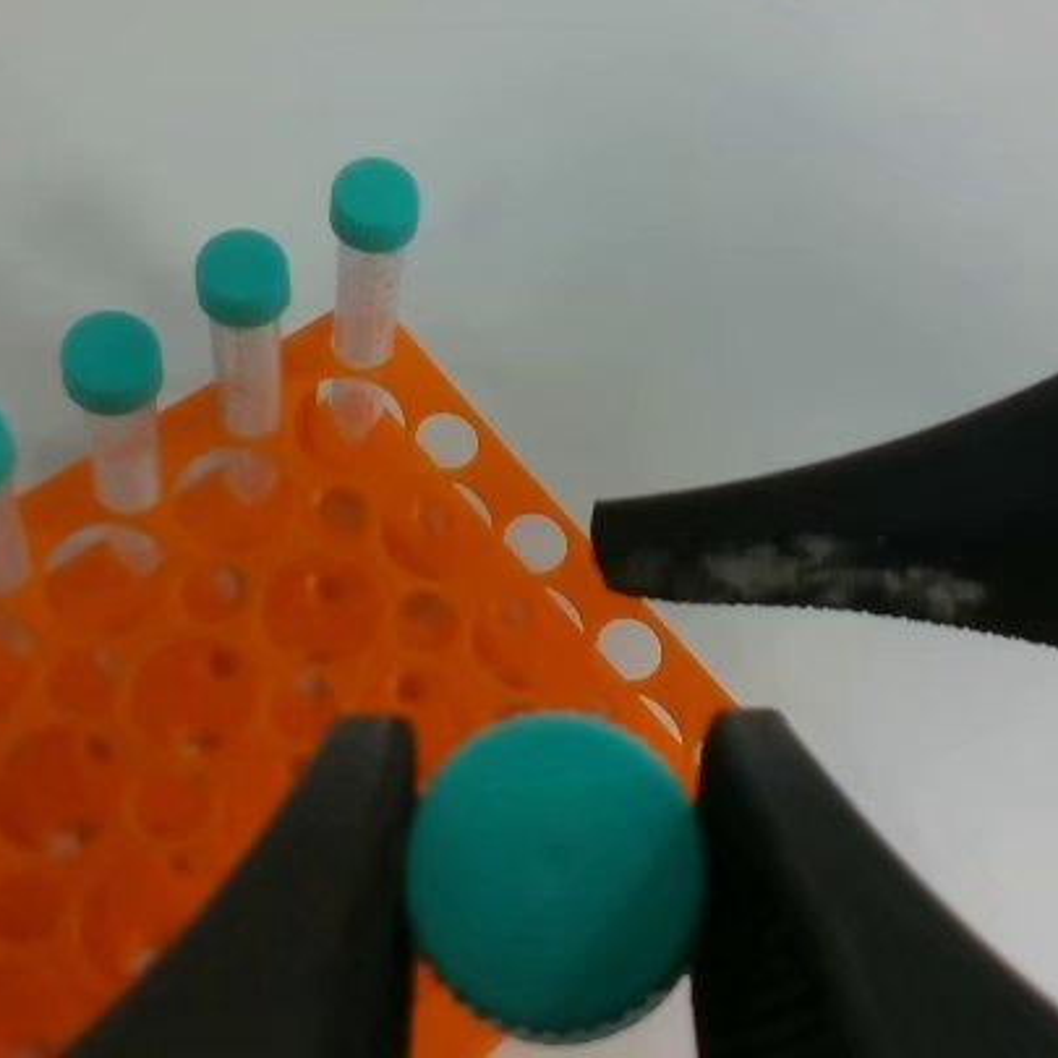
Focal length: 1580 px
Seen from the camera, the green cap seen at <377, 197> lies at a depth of 36.4 cm.
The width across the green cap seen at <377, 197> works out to 2.0 cm.
